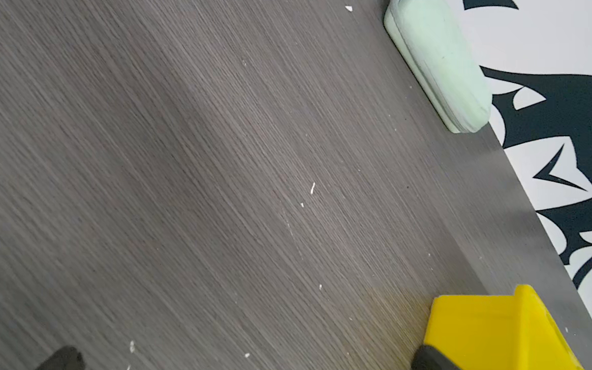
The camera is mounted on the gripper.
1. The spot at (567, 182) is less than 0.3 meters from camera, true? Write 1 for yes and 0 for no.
0
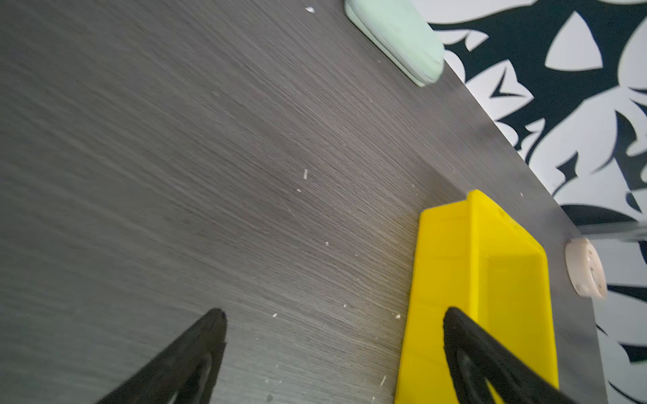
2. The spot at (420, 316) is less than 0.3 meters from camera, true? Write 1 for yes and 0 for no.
1
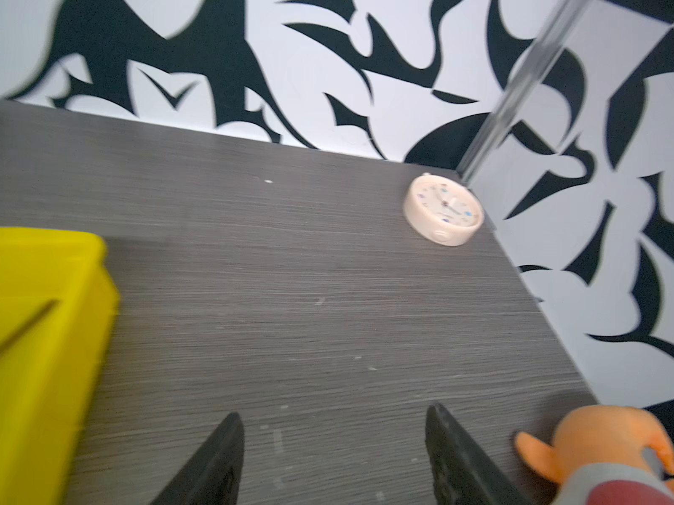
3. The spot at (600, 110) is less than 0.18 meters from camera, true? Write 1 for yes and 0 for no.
0
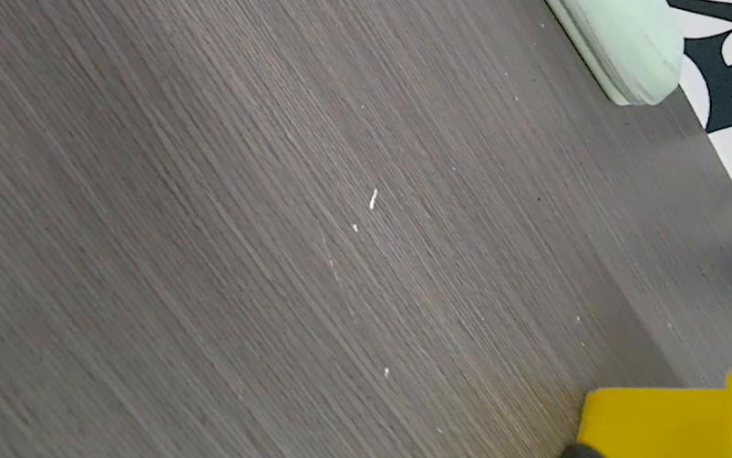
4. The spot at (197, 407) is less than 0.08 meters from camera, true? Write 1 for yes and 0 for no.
0
